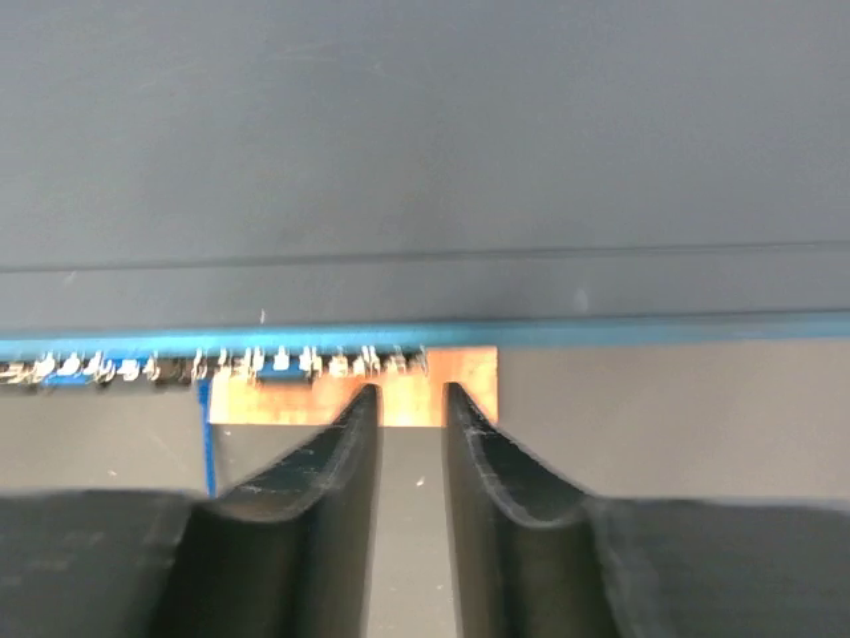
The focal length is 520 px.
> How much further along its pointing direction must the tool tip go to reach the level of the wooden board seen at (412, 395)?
I'd say 13.6 centimetres.
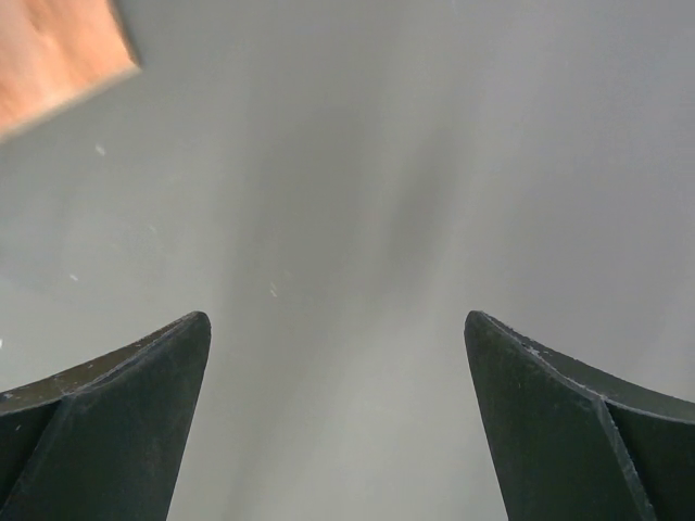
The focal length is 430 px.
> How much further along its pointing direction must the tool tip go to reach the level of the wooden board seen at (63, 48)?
I'd say 26.0 centimetres.
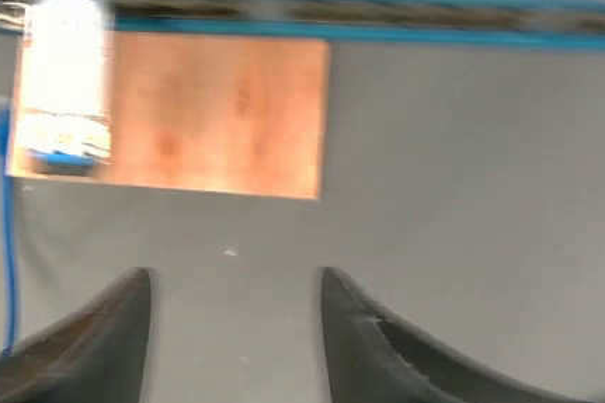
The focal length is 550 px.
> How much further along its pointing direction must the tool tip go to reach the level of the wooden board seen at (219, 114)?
I'd say 22.5 centimetres.
